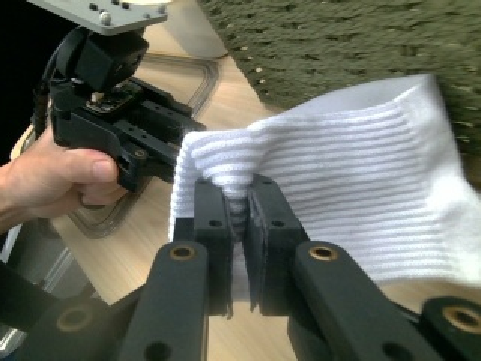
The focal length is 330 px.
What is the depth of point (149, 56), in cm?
40.0
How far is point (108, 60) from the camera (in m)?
0.19
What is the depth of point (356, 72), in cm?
16.2
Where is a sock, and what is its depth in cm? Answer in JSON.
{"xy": [355, 152], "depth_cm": 9.9}
